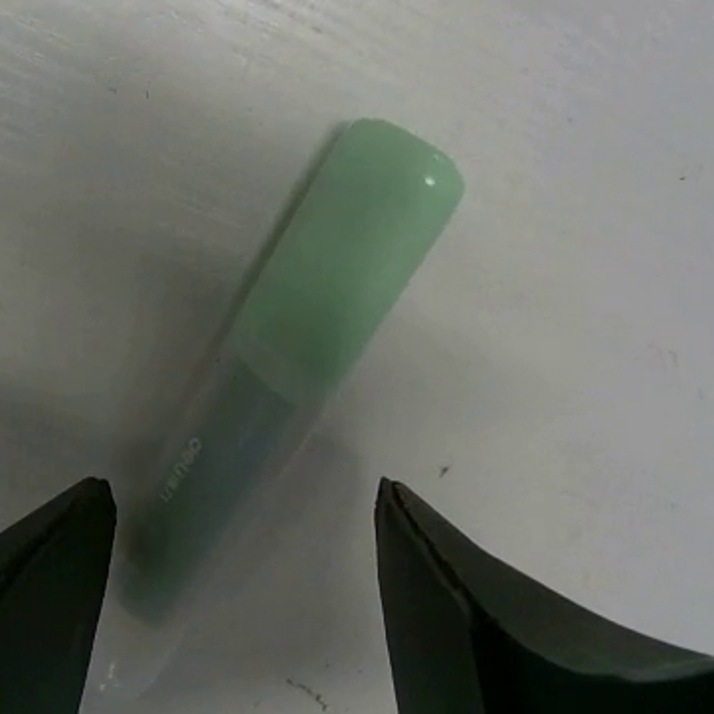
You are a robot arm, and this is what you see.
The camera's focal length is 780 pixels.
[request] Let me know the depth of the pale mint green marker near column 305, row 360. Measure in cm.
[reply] 14.9
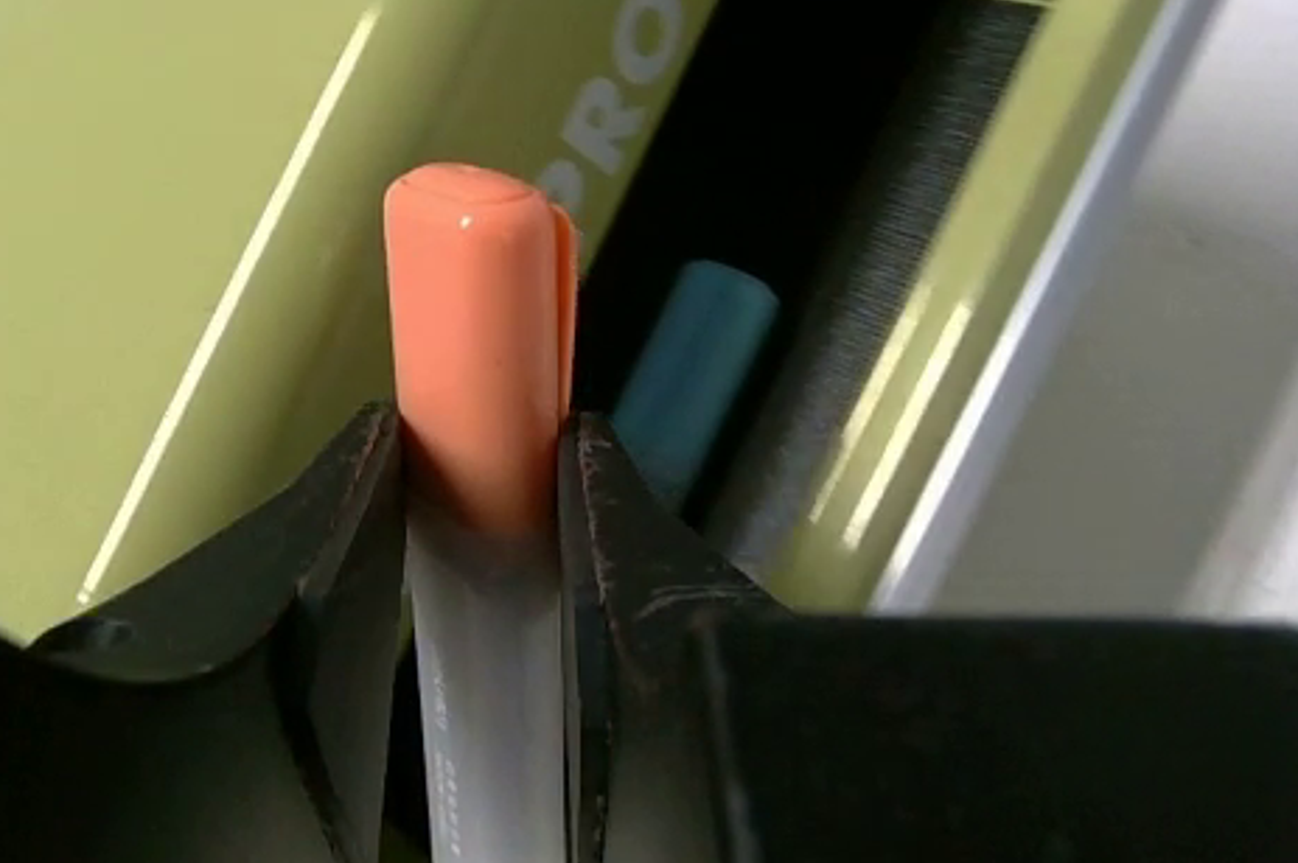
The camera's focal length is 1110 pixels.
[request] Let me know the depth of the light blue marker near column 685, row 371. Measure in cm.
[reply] 23.1
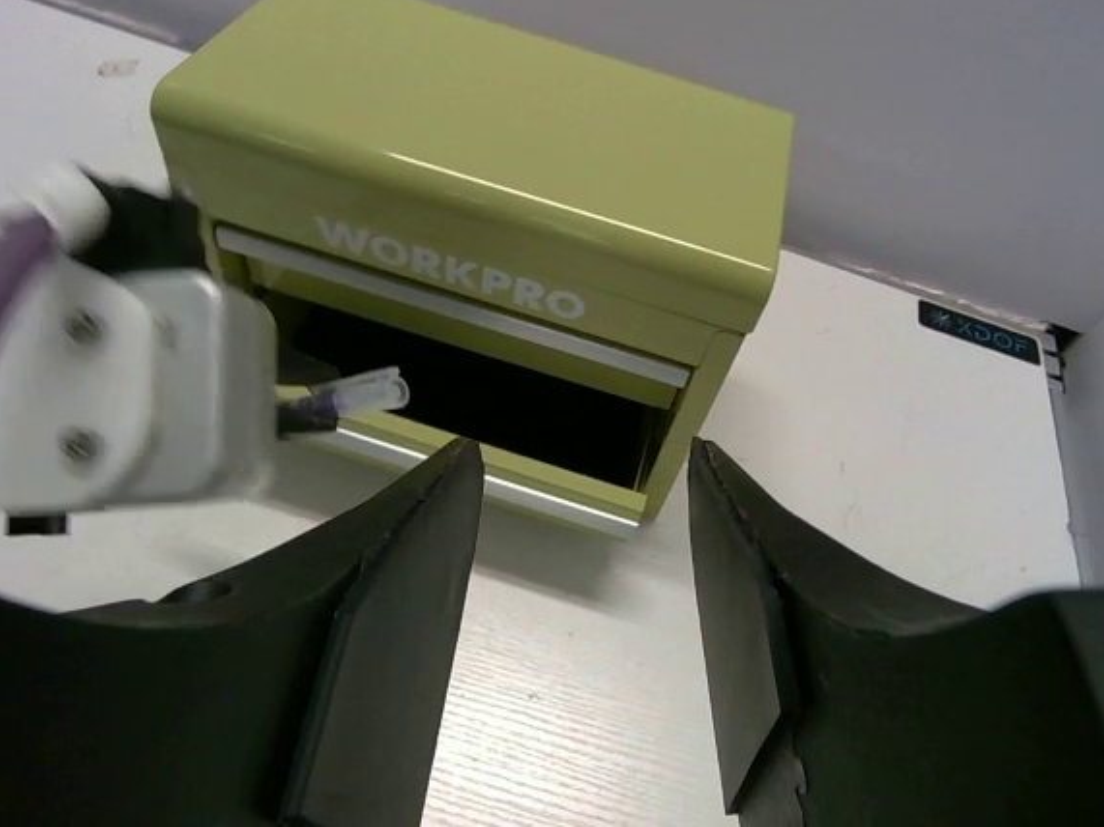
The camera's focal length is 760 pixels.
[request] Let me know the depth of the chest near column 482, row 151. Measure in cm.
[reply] 33.0
